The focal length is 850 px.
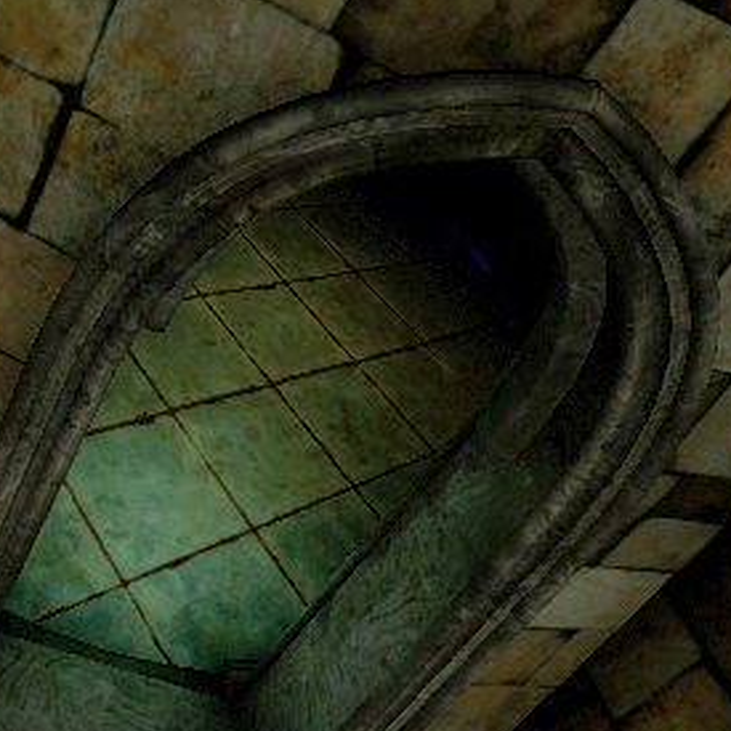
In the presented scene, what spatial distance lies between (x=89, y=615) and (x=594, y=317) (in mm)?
3539

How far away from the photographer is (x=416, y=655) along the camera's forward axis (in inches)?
139

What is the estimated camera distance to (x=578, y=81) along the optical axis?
2118mm

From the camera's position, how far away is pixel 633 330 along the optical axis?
8.60 ft

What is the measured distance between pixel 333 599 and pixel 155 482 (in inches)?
85.6

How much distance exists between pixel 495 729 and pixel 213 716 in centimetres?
147

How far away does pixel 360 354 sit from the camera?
8.32 meters

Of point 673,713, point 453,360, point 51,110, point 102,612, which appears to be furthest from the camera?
point 453,360

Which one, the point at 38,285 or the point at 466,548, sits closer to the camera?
the point at 38,285

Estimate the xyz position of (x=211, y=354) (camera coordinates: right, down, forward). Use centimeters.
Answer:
(-135, -11, 718)

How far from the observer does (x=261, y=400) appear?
7.11 meters

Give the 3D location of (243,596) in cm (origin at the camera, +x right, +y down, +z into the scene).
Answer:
(-84, 148, 566)

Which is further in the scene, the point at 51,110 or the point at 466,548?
the point at 466,548

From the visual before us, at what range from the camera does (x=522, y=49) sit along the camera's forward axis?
2.08m

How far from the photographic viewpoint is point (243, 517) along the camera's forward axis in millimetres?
6124

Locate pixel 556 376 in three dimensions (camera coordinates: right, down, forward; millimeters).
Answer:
(612, 19, 3039)

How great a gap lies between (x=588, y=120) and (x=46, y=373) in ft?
5.50

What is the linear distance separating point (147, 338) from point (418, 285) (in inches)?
153

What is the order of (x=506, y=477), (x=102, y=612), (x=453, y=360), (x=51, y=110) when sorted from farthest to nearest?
1. (x=453, y=360)
2. (x=102, y=612)
3. (x=506, y=477)
4. (x=51, y=110)

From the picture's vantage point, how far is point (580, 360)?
3.01 m

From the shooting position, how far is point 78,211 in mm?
2298

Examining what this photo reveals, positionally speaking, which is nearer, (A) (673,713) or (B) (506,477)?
(B) (506,477)

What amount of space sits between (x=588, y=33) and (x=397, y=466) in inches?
220
